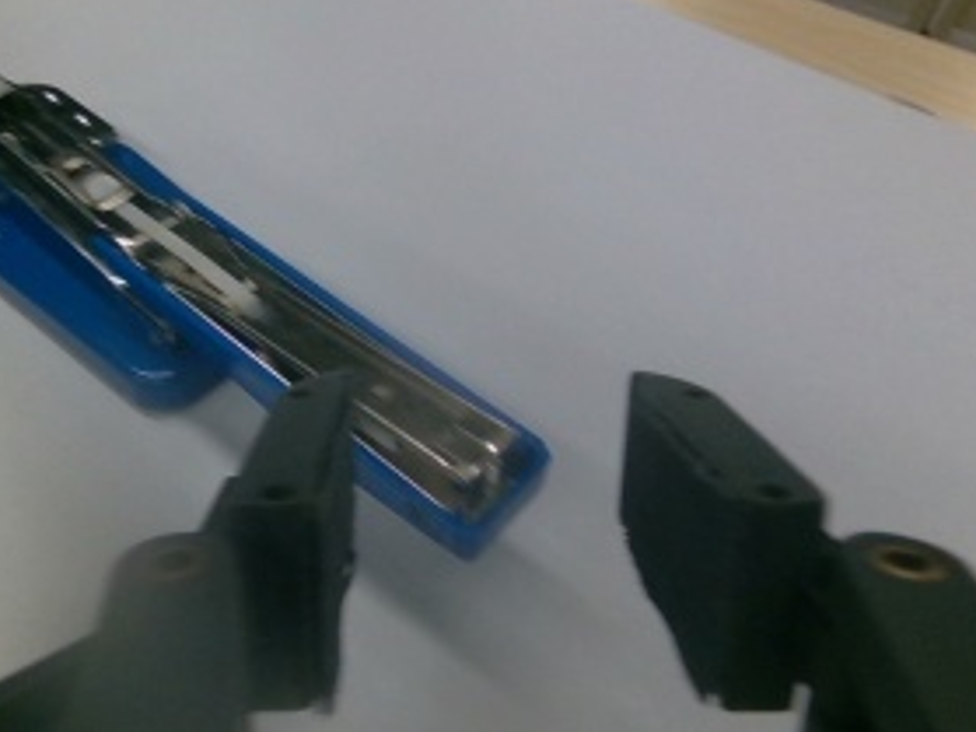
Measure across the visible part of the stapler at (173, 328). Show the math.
Real size ≈ 4.8 cm
Edge pixels: (123, 397), (243, 233)
Size in pixels = √((243 − 123)² + (397 − 233)²) = 203 px
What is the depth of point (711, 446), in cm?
7.9
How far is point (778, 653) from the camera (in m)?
0.073
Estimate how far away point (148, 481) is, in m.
0.171
